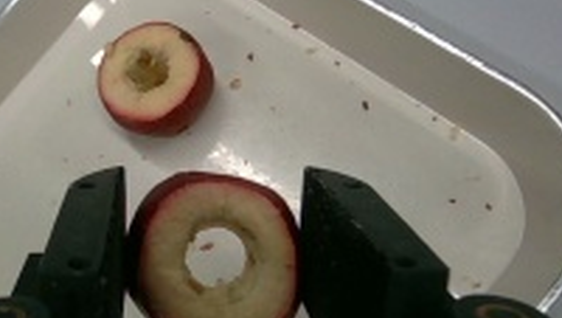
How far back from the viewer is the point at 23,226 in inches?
6.30

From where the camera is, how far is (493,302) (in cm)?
7.4

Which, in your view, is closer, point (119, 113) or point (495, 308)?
point (495, 308)

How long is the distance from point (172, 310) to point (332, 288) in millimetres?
22

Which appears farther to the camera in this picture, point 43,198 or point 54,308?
point 43,198

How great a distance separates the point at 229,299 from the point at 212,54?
102mm

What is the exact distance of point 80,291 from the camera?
0.065m

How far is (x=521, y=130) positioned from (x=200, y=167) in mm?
74

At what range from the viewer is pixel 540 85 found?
0.161 metres

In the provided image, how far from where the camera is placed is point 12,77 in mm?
174

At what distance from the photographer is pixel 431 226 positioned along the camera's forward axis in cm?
15.0

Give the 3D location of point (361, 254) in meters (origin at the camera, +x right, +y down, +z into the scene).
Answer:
(0.009, 0.012, 0.079)

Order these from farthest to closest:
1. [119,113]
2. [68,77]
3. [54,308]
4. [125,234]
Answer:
[68,77] → [119,113] → [125,234] → [54,308]

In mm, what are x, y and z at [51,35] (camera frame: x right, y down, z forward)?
(-69, -38, 178)

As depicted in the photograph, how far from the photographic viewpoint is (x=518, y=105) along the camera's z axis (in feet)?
0.469

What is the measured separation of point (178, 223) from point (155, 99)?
0.072m

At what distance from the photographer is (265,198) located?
0.271ft

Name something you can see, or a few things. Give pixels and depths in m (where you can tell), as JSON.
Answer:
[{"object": "cored fruit ring", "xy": [214, 263]}, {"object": "tray", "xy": [467, 105], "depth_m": 0.152}]
